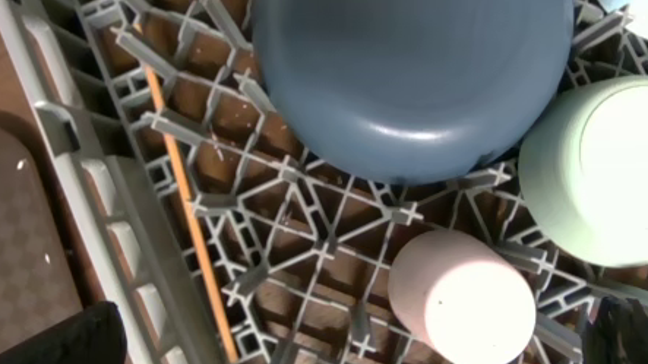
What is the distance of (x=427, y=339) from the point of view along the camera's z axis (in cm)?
24.7

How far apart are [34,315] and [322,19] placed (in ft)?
0.965

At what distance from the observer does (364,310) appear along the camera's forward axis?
332 mm

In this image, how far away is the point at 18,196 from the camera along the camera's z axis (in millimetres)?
358

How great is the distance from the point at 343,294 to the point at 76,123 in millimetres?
205

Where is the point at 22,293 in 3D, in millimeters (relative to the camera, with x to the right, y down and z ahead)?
(-217, 80, 354)

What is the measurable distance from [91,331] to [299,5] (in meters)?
0.210

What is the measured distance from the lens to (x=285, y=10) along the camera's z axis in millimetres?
259

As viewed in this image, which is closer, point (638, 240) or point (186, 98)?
point (638, 240)

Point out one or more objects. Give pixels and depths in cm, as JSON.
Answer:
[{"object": "dark blue dish", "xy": [413, 38], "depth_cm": 24.8}]

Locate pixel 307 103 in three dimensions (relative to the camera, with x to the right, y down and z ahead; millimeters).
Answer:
(-8, -44, 263)

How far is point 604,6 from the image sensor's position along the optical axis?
0.300m

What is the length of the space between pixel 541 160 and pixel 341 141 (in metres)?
0.120

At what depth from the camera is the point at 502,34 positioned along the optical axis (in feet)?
0.807

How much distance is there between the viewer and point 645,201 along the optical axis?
244mm

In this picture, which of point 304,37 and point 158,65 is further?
point 158,65

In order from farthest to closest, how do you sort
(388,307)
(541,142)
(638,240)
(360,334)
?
1. (388,307)
2. (360,334)
3. (541,142)
4. (638,240)

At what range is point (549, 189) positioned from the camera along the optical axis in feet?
0.885
